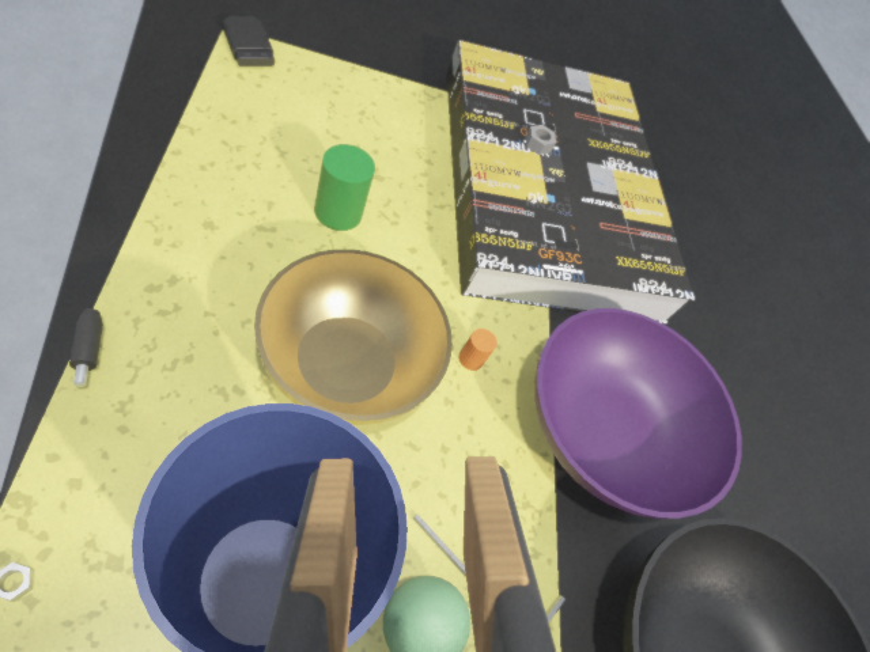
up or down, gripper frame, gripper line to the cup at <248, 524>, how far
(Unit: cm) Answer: In the wrist view, the vertical jog that puts the tool tip in line with the cup at <248, 524> is 10.3 cm down.
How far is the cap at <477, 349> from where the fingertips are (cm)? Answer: The cap at <477, 349> lies roughly 22.4 cm from the fingertips.
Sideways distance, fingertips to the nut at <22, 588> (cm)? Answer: The left/right gap between the gripper fingers and the nut at <22, 588> measures 16.1 cm to the left.
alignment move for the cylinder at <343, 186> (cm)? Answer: Before approaching the cylinder at <343, 186>, the arm must first move 3.8 cm to the left and 4.0 cm up.
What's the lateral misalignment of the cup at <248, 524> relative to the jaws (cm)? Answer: In the left-right direction, the cup at <248, 524> is displaced from the claw by 7.8 cm to the left.
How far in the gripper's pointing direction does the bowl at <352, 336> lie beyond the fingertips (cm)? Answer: The gripper's remaining advance to be level with the bowl at <352, 336> is 22.4 cm.
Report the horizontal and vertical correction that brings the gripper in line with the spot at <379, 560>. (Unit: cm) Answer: The sideways and vertical offset from the gripper's axis to the spot at <379, 560> is 1.1 cm to the left and 6.7 cm down.
